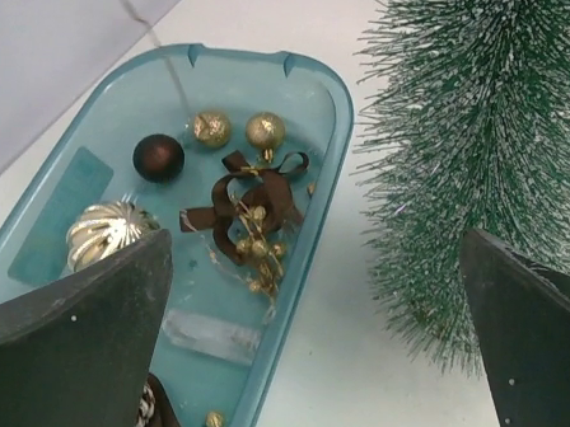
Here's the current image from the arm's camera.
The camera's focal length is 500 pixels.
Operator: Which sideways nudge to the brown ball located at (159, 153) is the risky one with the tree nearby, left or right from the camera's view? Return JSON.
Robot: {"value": "right"}
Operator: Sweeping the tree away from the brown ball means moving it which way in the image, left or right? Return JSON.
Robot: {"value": "right"}
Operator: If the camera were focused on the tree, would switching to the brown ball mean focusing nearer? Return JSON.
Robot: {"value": "no"}
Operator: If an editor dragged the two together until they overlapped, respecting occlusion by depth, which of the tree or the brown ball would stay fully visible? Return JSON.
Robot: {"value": "the tree"}
